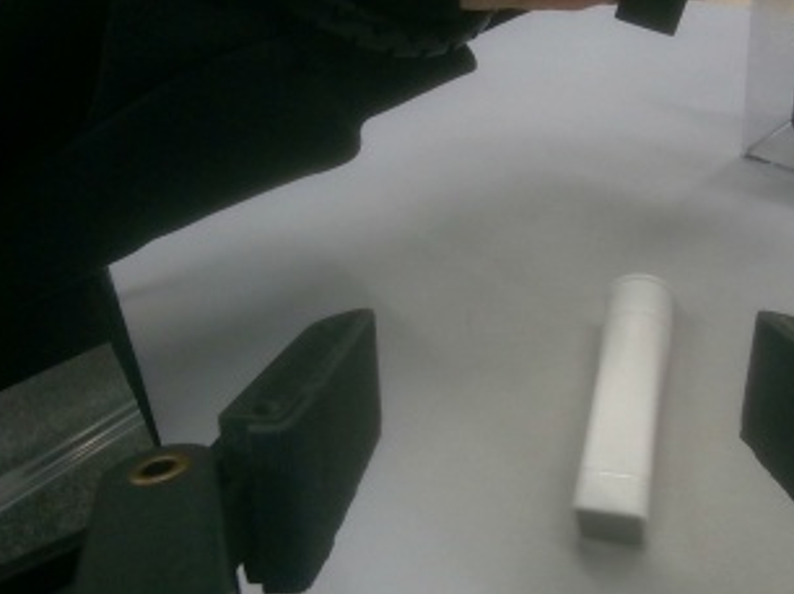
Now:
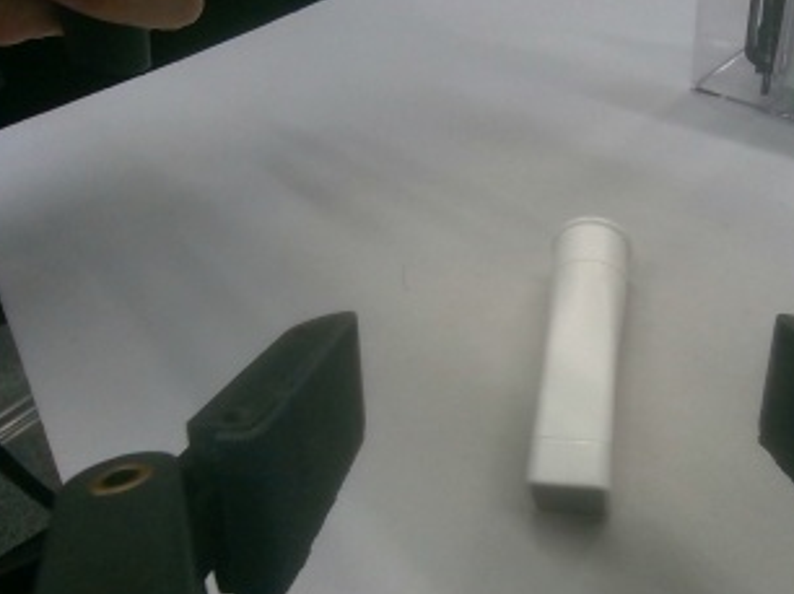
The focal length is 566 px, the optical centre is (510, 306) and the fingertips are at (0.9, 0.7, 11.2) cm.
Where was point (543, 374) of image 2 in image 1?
[591, 413]
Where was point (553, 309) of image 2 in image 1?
[603, 356]
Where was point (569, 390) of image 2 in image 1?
[613, 427]
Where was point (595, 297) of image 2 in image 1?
[639, 345]
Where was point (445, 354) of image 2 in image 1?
[504, 393]
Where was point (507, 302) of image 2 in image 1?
[562, 348]
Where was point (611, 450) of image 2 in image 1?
[650, 483]
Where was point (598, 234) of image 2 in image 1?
[645, 289]
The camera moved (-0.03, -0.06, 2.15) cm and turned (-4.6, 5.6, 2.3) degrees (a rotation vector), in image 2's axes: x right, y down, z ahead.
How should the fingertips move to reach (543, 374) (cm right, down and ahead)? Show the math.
In image 1: (591, 413)
Lens distortion: small
With the camera's turn undone = (591, 413) rotated by (4.6, -5.6, -2.3) degrees = (538, 364)
Shift in y = 364 - 374 = -10 px
Pixels from centre = 364 - 306 = 58 px
Depth = (focal length · move down - pixels from centre · move ahead) / shift = (566 · (-0.06) - 58 · 2.15) / (-10) = (-33.96 - 124.7) / (-10) = -158.66 / (-10) = 15.9 cm
Right of the camera = (x - centre x) · depth / focal length = (543 - 510) · 15.9 / 566 = 0.9 cm
Down from the camera = (y - centre y) · depth / focal length = (374 - 306) · 15.9 / 566 = 1.9 cm
From the fingertips = (right, down, depth) - fingertips = (0.9, 1.9, 15.9) - (0.9, 0.7, 11.2) = (0.0, 1.2, 4.7) cm
Would closing now pinch that exact spot? no
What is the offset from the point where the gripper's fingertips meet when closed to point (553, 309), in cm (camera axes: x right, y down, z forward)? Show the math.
In image 1: (603, 356)
Lens distortion: small
With the camera's turn undone = (603, 356) rotated by (4.6, -5.6, -2.3) degrees = (548, 307)
Shift in x = 548 - 553 = -5 px, too small to triangulate
Depth ≈ 16.4 cm
Right of the camera = (x - centre x) · depth / focal length = (553 - 510) · 16.4 / 566 = 1.2 cm
Down from the camera = (y - centre y) · depth / focal length = (309 - 306) · 16.4 / 566 = 0.1 cm
From the fingertips = (right, down, depth) - fingertips = (1.2, 0.1, 16.4) - (0.9, 0.7, 11.2) = (0.3, -0.6, 5.2) cm
Would closing now pinch that exact spot? no
